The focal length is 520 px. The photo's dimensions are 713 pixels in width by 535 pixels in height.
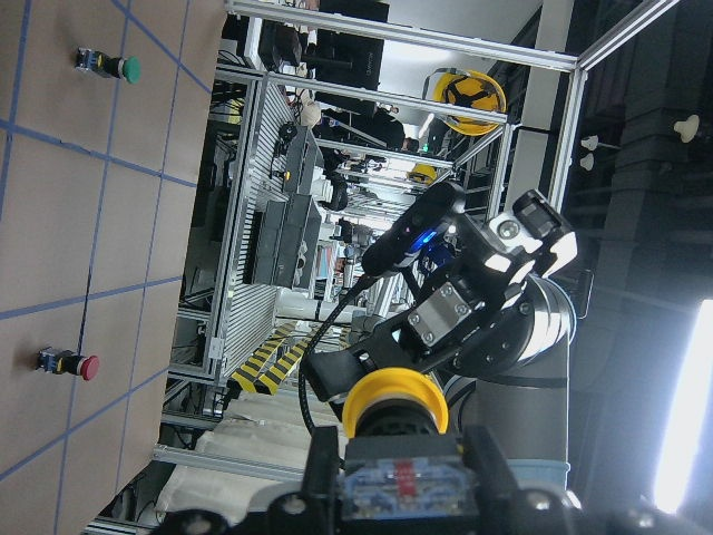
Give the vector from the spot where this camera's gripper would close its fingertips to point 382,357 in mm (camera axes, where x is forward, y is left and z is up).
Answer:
(112, 0, 11)

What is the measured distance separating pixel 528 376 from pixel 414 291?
5.21 inches

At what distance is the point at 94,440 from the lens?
1010mm

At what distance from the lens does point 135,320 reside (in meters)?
1.10

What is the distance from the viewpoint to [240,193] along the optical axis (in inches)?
75.63

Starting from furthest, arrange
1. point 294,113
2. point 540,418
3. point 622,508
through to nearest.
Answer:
point 294,113 > point 540,418 > point 622,508

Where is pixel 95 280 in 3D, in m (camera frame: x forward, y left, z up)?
(0.904, 0.463, -0.019)

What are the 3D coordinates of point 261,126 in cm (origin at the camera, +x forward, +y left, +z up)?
(200.1, 38.1, 55.4)

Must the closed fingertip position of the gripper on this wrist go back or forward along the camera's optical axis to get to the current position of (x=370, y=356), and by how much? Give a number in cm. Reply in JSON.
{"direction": "forward", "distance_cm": 11.4}

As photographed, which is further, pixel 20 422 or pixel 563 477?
pixel 20 422

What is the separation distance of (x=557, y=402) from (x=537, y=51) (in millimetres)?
1175

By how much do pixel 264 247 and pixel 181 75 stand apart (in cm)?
114.0

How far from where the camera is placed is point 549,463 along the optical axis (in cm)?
40.6

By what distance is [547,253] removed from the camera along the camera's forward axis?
0.24 metres

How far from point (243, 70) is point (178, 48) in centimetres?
87.1

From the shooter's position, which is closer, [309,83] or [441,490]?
[441,490]

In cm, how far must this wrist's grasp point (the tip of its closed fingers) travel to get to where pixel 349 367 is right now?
10.8

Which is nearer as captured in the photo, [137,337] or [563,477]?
[563,477]

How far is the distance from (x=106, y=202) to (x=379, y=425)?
868 mm

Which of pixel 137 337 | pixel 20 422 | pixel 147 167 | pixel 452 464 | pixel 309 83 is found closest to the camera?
pixel 452 464

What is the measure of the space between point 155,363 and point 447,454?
1.27 meters

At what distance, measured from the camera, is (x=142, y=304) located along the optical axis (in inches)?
44.28

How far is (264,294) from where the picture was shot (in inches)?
109.01

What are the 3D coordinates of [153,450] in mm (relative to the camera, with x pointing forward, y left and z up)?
(1372, 549, -482)

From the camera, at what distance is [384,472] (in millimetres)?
126

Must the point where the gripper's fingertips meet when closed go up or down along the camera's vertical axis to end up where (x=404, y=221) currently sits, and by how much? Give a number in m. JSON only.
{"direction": "up", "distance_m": 0.091}

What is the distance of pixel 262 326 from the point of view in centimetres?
288.2
